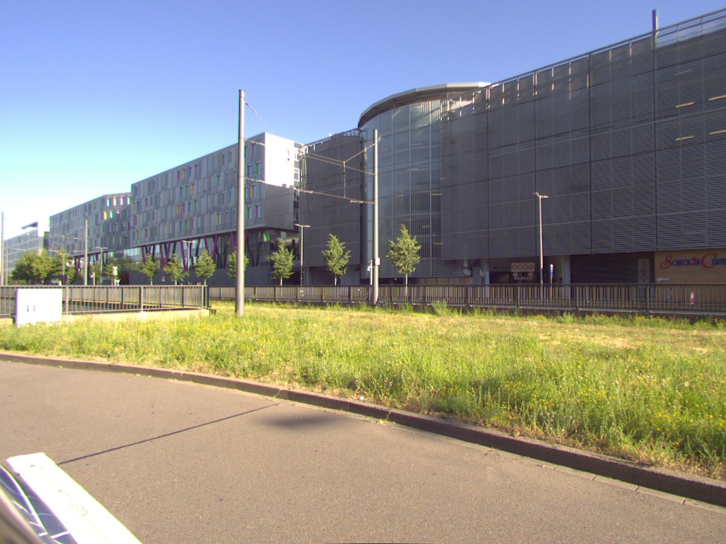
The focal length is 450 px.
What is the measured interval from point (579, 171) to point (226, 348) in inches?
1658

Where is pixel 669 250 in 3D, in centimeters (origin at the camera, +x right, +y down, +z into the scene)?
(2597, -176, 3731)

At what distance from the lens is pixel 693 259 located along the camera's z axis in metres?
36.6

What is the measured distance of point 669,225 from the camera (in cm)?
3755

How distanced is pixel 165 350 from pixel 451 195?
48014mm

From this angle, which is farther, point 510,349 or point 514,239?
point 514,239

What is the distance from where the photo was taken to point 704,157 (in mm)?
36101

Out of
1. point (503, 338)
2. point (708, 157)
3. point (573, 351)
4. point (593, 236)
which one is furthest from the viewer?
point (593, 236)

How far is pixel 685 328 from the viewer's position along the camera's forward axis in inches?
554

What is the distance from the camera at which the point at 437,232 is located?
54310 millimetres

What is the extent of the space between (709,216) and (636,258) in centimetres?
824

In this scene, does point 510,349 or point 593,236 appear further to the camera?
point 593,236

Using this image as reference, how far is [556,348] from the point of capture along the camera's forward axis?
921 centimetres

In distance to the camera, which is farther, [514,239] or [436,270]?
[436,270]

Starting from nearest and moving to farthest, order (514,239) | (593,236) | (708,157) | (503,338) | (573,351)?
(573,351)
(503,338)
(708,157)
(593,236)
(514,239)

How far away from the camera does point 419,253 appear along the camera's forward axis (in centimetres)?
5506

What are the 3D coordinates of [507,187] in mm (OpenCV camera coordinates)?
(15483, -8701, 47613)

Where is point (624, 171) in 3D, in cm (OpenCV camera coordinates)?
(2355, -880, 3977)

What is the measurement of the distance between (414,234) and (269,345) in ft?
155

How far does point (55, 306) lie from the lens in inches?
599

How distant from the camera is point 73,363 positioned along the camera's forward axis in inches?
334

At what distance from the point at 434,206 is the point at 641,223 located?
22530 mm

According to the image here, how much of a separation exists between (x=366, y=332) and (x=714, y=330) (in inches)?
423
